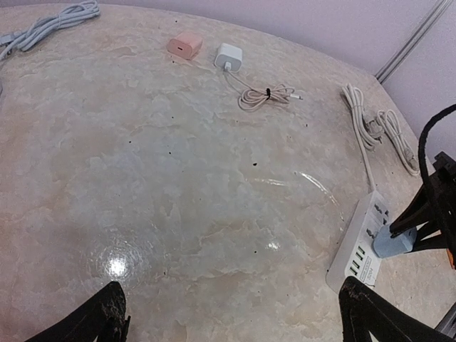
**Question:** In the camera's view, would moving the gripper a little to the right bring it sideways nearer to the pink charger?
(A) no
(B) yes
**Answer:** A

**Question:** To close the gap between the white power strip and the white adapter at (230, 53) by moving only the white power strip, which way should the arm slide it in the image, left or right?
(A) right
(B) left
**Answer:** B

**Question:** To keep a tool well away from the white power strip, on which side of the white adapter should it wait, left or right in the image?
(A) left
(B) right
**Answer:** A

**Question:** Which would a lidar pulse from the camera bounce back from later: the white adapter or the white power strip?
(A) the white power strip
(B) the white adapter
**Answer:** B

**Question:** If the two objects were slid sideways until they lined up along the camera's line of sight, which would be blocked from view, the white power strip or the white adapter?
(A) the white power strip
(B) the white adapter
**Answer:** B

